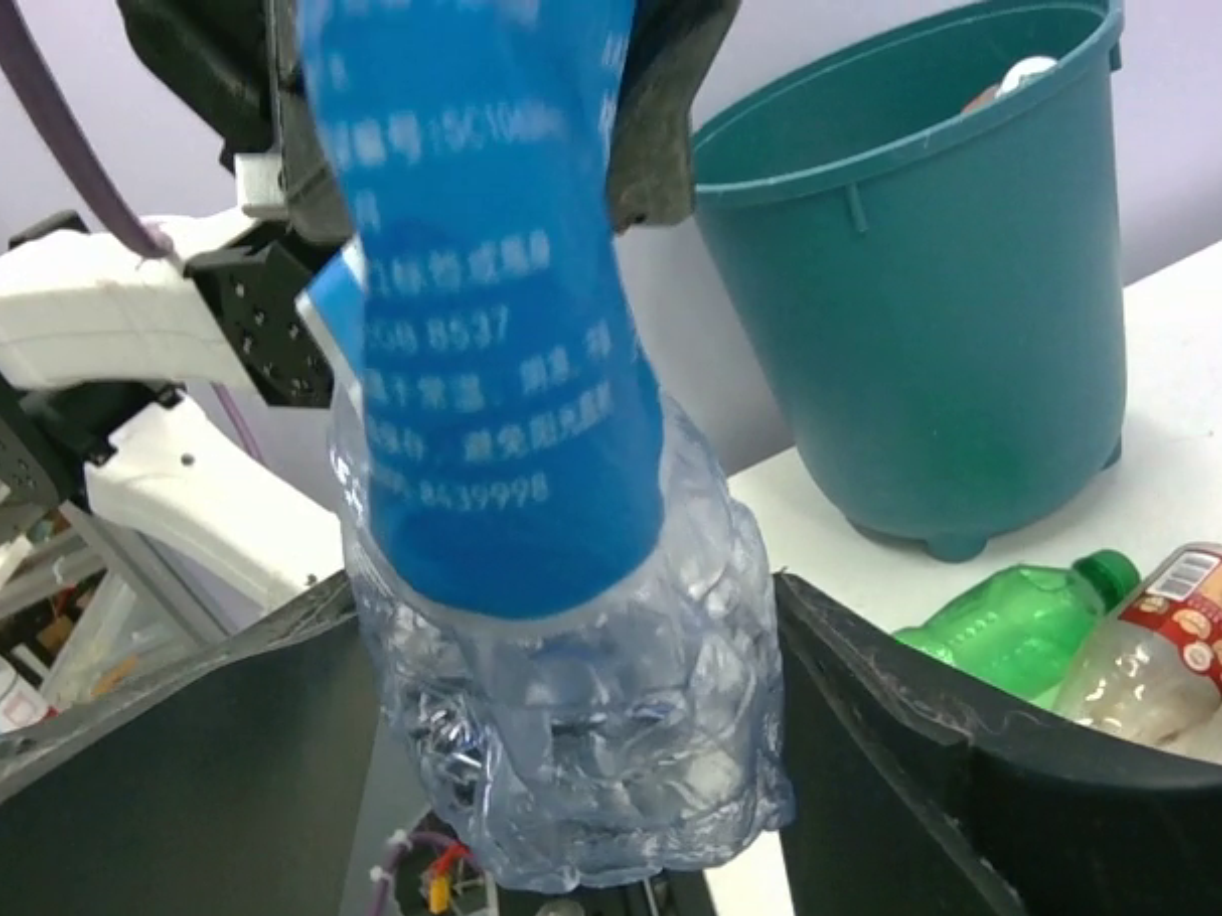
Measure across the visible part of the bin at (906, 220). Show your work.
Real span ~ 20.7 cm
Edges: (725, 282), (1119, 278)
Span in pixels = sqrt((1119 - 725)**2 + (282 - 278)**2) = 394 px
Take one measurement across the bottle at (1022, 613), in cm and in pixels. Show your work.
Real span ~ 5.8 cm
Edges: (998, 574), (1061, 677)
Span in pixels = sqrt((1061 - 998)**2 + (677 - 574)**2) = 121 px
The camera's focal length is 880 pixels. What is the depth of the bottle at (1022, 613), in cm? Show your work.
Depth = focal length * real span / span in pixels = 880 * 5.8 / 121 = 42.2 cm
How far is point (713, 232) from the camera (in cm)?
47.5
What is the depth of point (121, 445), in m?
0.440
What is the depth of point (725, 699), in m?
0.087
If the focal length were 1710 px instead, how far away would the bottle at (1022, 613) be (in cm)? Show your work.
Depth = focal length * real span / span in pixels = 1710 * 5.8 / 121 = 82.0 cm
